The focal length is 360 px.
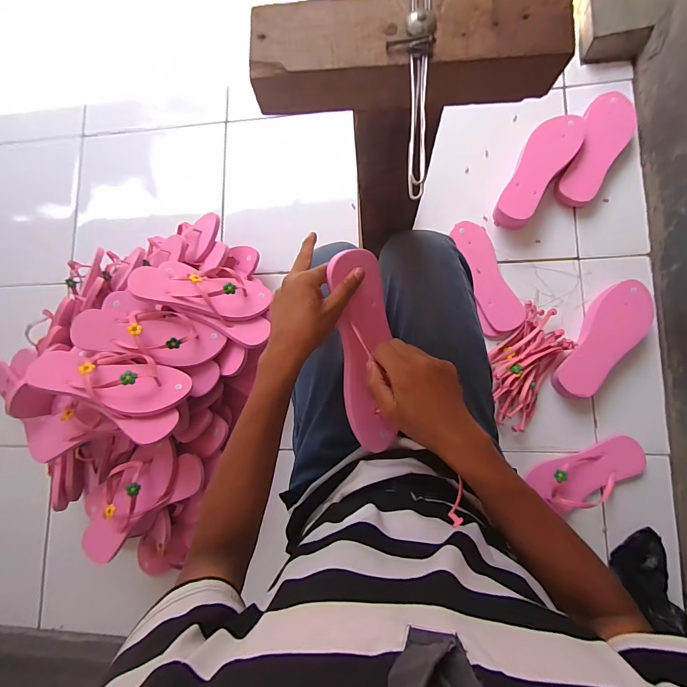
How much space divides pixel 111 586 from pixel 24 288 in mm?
987

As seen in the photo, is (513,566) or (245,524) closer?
(513,566)

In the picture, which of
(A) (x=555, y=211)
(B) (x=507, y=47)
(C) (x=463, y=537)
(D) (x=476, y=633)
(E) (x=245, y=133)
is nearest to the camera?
(D) (x=476, y=633)

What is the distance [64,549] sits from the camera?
81.7 cm

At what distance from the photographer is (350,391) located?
0.43 m

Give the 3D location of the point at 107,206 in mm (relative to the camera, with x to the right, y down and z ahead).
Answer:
(-647, -376, 988)

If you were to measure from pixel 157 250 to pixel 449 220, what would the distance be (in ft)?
2.05

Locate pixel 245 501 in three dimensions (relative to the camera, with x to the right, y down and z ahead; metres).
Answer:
(-0.104, 0.167, 0.382)

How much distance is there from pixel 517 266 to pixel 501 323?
0.447 ft

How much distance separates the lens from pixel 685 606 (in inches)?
24.97

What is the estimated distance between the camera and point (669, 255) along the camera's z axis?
685 mm

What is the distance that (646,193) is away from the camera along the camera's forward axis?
2.443ft

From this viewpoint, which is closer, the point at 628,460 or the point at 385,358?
the point at 385,358

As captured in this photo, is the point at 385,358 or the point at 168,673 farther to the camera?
the point at 385,358

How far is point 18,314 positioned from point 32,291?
0.12 metres

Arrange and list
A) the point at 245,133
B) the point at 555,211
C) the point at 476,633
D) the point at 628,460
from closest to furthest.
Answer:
the point at 476,633, the point at 628,460, the point at 555,211, the point at 245,133

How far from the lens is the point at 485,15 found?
23.4cm

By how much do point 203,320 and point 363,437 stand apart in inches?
14.96

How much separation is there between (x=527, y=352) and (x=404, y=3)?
0.63m

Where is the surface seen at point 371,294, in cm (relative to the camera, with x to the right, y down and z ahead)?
(3.4, -6.0, 43.9)

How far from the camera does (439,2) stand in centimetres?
24.0

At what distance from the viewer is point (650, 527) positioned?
0.66 metres

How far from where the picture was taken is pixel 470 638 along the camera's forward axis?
0.660 feet
